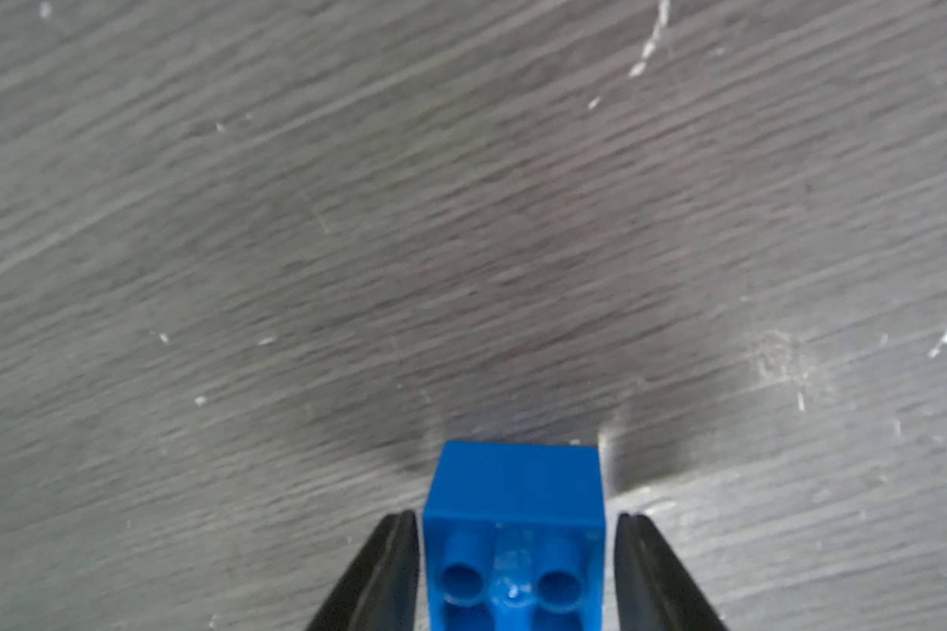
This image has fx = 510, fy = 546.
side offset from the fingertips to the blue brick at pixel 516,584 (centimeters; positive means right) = -0.3
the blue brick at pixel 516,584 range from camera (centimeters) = 8.7
